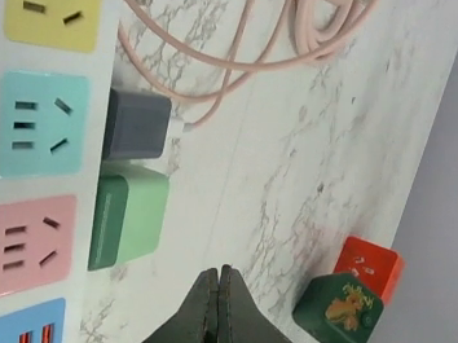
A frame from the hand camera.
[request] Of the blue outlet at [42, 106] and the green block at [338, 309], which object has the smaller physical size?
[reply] the blue outlet
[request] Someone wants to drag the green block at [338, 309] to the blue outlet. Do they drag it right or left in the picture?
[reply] left
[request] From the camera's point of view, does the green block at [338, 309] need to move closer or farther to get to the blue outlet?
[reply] closer
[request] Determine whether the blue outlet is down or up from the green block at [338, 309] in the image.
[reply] up
